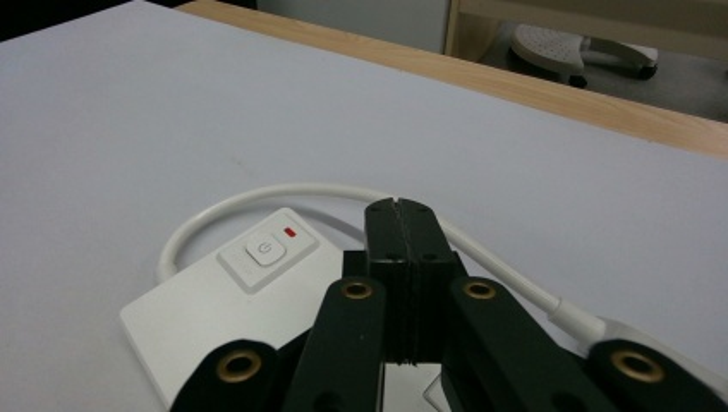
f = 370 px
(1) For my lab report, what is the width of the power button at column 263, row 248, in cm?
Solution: 1.2 cm
